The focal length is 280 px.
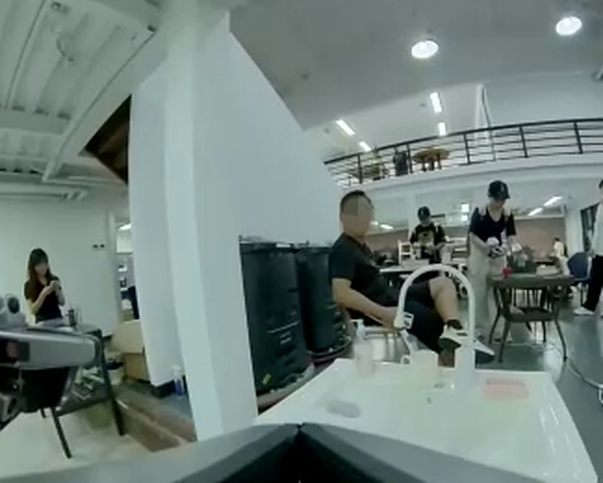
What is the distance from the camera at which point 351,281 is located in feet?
4.915

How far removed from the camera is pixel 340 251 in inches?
61.72

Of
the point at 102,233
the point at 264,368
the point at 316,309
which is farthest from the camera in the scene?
the point at 102,233

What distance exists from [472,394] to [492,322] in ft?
7.706

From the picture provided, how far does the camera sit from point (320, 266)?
2.377 metres

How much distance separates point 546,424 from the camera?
0.411 m

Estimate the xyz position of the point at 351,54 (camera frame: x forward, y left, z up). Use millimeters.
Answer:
(5692, -1050, 4087)

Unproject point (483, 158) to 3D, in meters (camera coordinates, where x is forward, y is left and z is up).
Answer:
(5.638, -3.999, 1.965)

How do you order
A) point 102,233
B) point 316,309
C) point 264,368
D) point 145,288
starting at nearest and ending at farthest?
point 264,368
point 145,288
point 316,309
point 102,233

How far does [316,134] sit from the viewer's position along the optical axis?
8.135 metres

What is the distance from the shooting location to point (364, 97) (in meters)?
6.596

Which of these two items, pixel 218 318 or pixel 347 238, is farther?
pixel 347 238

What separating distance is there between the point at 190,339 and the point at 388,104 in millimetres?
7283

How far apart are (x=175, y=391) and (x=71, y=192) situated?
10.987 ft

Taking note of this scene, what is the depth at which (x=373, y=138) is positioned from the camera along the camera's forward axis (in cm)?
755.0

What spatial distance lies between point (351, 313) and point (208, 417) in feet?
2.974

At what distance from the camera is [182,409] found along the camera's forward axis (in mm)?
1524

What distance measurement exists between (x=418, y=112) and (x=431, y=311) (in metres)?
6.926

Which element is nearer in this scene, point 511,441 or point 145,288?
point 511,441

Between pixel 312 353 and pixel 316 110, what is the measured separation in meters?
6.561

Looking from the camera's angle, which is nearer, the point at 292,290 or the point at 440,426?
the point at 440,426

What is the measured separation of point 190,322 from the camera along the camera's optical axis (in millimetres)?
1132

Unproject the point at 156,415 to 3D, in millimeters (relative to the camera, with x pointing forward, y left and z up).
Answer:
(1449, 937, -1066)
